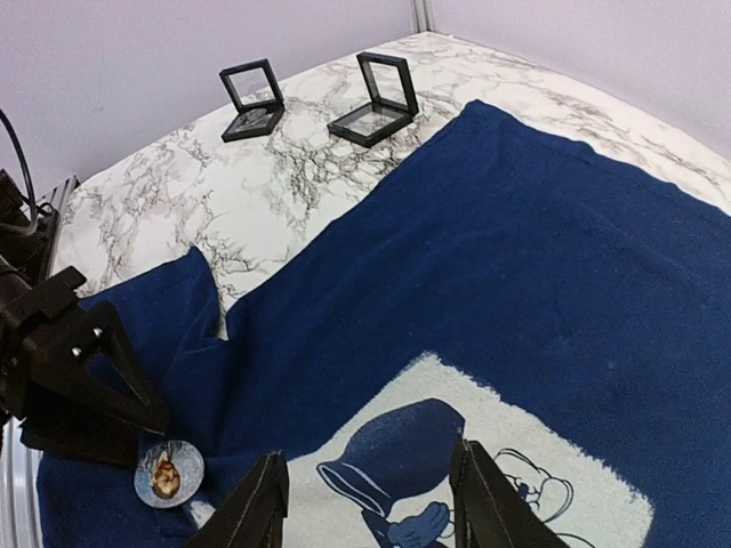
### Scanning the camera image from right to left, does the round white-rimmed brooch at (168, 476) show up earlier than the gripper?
no

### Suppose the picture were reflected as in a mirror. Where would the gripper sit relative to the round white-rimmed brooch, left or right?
left

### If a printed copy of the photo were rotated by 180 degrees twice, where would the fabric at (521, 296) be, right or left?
right

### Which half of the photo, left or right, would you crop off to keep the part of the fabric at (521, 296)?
left

